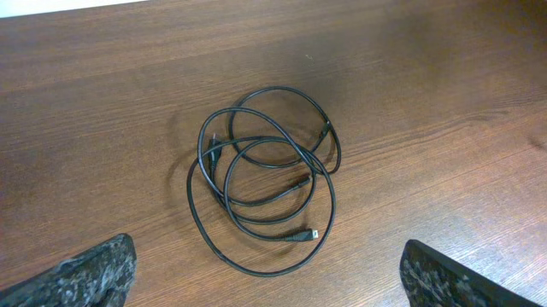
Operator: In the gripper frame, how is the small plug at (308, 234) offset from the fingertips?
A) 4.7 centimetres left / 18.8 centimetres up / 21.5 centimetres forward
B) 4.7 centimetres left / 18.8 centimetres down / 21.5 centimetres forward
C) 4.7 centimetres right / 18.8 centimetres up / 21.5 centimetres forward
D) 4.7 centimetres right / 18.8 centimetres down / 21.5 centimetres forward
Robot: D) 4.7 centimetres right / 18.8 centimetres down / 21.5 centimetres forward
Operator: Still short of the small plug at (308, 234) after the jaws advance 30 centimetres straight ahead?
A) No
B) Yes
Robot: A) No
